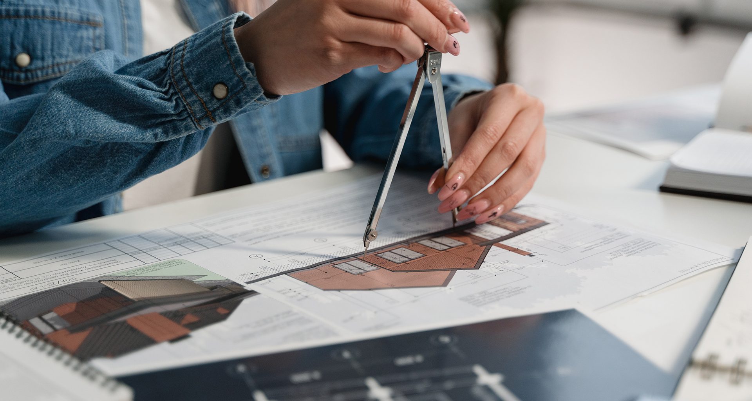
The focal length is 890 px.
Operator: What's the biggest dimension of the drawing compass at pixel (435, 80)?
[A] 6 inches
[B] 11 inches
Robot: A
